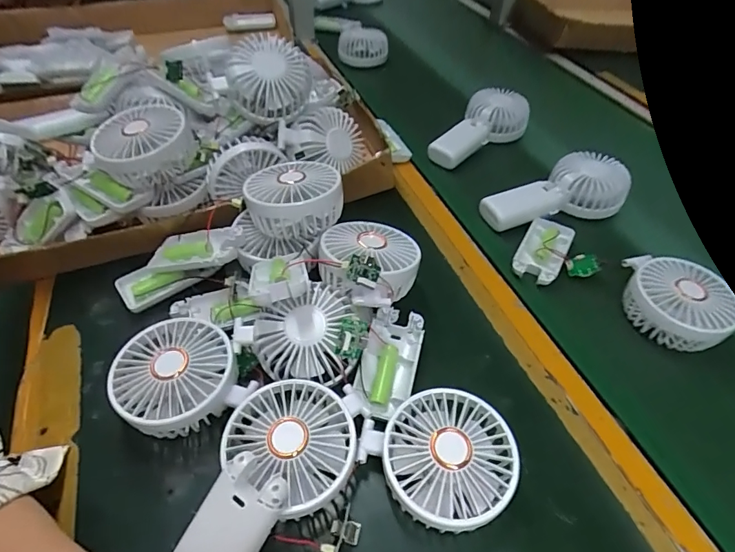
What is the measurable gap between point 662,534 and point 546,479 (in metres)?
0.076

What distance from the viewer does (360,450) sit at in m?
0.297

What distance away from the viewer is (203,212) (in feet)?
1.403

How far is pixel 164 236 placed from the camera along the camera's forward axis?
1.420ft

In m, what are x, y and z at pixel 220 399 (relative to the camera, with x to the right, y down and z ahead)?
(-0.108, 0.091, 0.318)

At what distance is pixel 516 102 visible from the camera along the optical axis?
2.007 ft

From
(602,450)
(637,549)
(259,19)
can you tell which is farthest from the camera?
(259,19)

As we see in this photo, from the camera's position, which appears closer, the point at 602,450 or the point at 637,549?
the point at 637,549

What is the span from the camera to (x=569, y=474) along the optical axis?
0.318m

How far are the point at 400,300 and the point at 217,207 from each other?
200 millimetres

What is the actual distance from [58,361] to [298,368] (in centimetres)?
21.6

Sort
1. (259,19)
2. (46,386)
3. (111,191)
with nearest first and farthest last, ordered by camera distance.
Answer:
(46,386) → (111,191) → (259,19)

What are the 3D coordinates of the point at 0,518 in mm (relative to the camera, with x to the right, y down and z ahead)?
(-202, 133, 239)

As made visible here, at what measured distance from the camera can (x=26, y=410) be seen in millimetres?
343

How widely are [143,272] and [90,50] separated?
0.487m

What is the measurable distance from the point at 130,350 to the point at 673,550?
0.402m

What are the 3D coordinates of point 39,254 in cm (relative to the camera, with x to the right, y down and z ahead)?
(-29.7, -2.0, 39.2)

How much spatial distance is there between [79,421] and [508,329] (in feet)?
1.186

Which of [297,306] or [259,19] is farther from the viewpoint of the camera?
[259,19]

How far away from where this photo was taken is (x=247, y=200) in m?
0.373

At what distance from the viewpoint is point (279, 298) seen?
321 millimetres

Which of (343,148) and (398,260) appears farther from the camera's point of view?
(343,148)

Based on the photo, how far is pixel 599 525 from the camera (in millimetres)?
293
